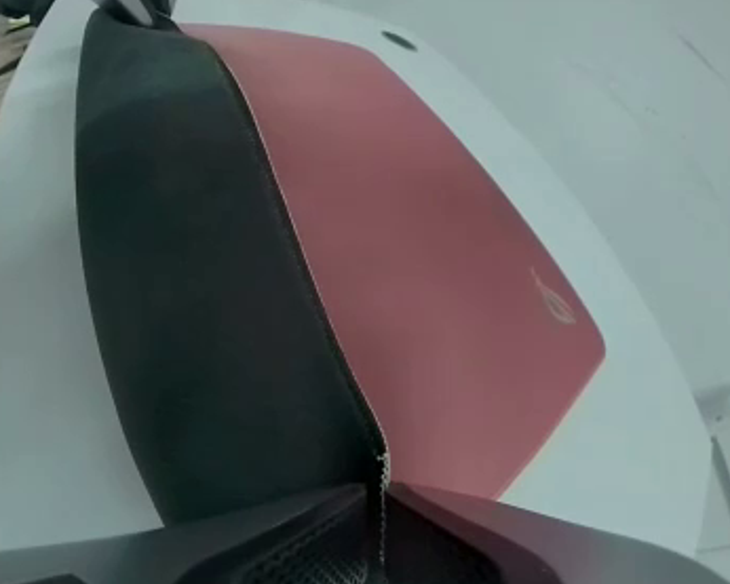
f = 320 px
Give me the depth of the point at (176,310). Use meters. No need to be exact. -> 0.12 m.
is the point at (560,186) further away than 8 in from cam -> Yep.
